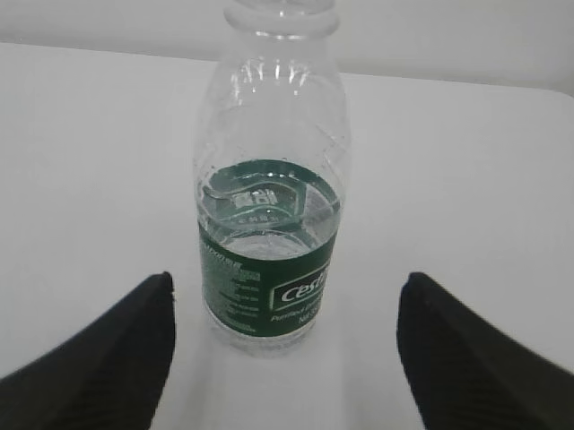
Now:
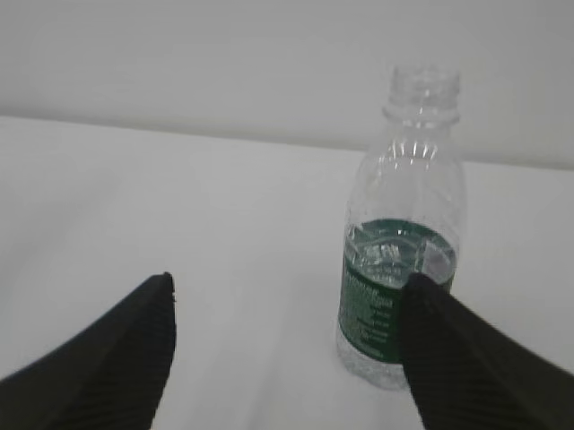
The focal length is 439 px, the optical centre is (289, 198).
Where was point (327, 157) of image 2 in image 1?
[200, 68]
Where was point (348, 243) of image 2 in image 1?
[199, 204]
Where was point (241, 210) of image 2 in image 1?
[86, 142]
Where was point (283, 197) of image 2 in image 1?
[143, 122]
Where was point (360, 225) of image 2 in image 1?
[211, 179]
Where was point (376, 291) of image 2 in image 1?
[238, 263]
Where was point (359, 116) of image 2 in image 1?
[235, 15]
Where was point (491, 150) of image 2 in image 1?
[382, 58]
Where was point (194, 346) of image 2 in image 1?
[17, 334]
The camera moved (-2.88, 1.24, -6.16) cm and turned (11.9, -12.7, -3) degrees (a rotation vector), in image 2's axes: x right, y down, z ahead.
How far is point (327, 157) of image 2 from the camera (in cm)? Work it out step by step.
Match in image 1: (200, 68)
Lens distortion: small
Without the rotation = (200, 68) rotated by (-11.9, 12.7, 3) degrees = (304, 163)
Disparity in x = 304 − 327 = -23 px
Pixels from centre = 304 − 289 = 15 px
Depth = (focal length × move right − pixels from centre × move ahead) ÷ disparity = (439 × (-2.88) − 15 × (-6.16)) ÷ (-23) = (-1264.32 − (-92.4)) ÷ (-23) = -1171.92 ÷ (-23) = 51.0 cm
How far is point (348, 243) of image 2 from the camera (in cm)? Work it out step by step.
Match in image 1: (199, 204)
Lens distortion: small
Without the rotation = (199, 204) rotated by (-11.9, 12.7, 3) degrees = (294, 294)
Disparity in x = 294 − 348 = -54 px
Pixels from centre = 294 − 289 = 5 px
Depth = (focal length × move right − pixels from centre × move ahead) ÷ disparity = (439 × (-2.88) − 5 × (-6.16)) ÷ (-54) = (-1264.32 − (-30.8)) ÷ (-54) = -1233.52 ÷ (-54) = 22.8 cm
